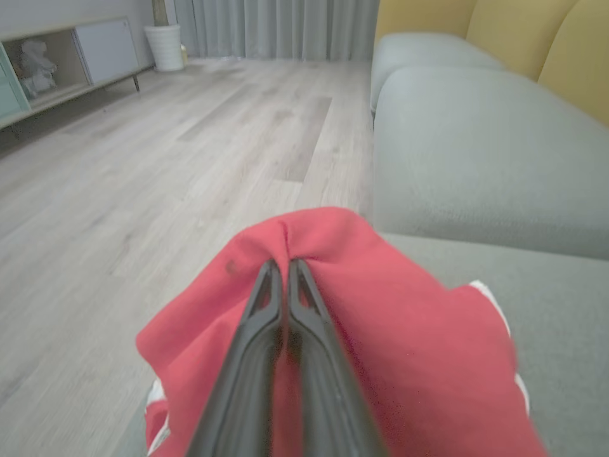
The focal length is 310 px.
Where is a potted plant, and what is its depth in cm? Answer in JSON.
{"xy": [163, 33], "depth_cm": 269.8}
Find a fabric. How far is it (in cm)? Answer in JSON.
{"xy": [504, 172], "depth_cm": 54.1}
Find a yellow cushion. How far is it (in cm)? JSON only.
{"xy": [515, 24], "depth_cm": 140.5}
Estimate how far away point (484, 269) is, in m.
0.344
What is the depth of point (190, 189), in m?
1.224
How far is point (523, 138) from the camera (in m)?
0.626
